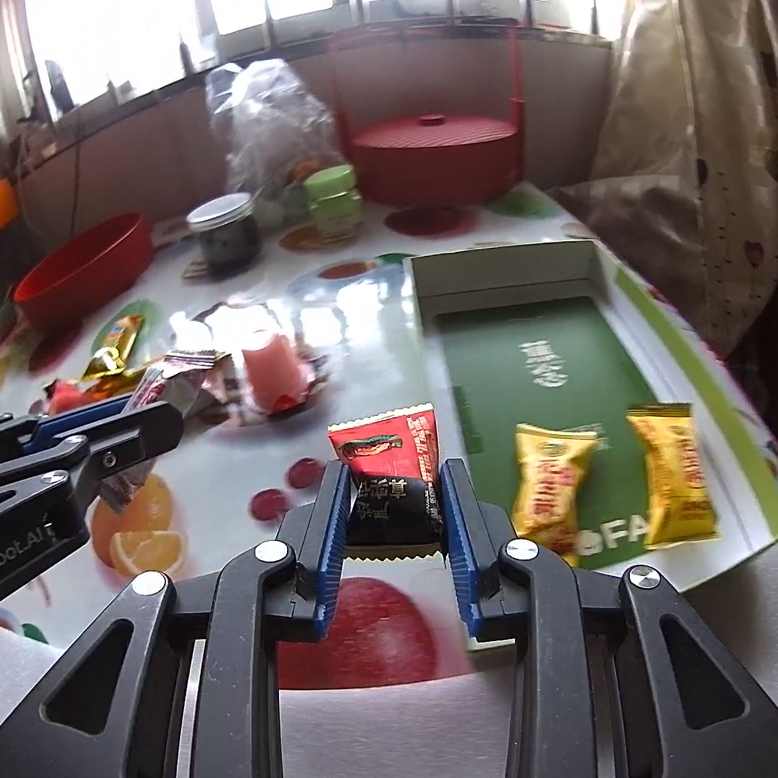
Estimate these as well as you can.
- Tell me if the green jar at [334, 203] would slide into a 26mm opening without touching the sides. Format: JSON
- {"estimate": false}
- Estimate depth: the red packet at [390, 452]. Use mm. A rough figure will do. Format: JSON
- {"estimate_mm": 121}
